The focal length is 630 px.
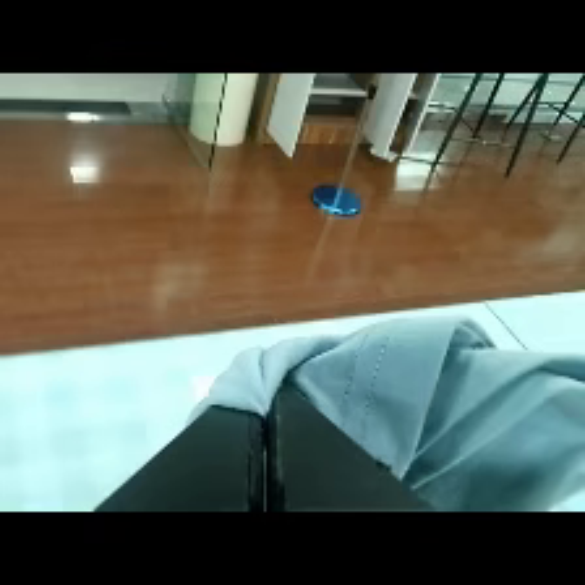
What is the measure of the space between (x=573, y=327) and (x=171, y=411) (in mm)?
792

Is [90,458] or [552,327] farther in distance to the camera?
[552,327]

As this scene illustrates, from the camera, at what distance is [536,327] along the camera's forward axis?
1162 mm

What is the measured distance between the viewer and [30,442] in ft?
2.480

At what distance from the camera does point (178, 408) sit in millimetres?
843

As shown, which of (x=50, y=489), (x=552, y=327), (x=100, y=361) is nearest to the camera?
(x=50, y=489)

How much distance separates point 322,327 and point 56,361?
417mm

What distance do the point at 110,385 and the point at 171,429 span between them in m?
0.106

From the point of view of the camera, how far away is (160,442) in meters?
0.797

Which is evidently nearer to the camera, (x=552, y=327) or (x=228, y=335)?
(x=228, y=335)

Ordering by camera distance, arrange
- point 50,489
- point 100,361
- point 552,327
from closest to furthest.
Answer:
point 50,489 → point 100,361 → point 552,327

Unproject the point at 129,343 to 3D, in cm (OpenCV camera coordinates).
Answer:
(-20.8, 5.9, 90.9)

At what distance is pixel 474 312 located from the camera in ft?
3.787

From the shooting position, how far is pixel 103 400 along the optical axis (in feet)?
2.708

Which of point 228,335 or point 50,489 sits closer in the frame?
point 50,489

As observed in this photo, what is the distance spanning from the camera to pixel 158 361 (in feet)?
2.940

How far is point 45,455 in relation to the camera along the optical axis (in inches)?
29.42

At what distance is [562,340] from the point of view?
45.24 inches

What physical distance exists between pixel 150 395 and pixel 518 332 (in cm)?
67.9

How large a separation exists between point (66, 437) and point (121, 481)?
3.60 inches

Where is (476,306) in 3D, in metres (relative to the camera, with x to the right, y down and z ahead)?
(0.380, 0.008, 1.169)

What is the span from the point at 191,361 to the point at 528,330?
63.4 cm

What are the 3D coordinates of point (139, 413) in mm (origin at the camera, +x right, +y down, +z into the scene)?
(-174, 146, 823)
